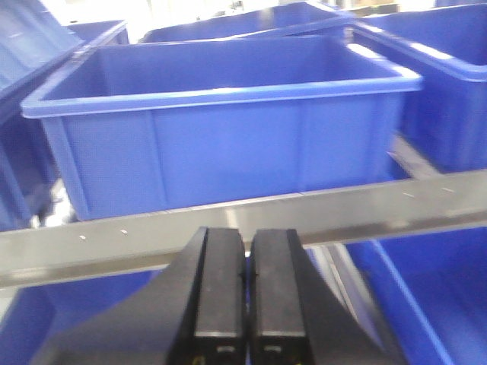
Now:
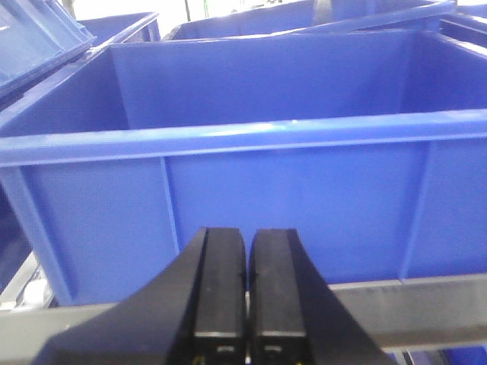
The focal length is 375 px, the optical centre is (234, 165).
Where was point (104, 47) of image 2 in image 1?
[93, 48]
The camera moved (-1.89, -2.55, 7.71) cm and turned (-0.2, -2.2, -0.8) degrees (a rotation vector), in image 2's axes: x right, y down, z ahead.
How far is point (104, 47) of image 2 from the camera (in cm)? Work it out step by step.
Same point in image 1: (93, 48)
Lens distortion: small
Without the rotation = (93, 48) rotated by (0.2, 2.2, 0.8) degrees = (111, 46)
Disparity in x = 111 - 104 = 7 px, too small to triangulate
Depth by eye ≈ 53.6 cm
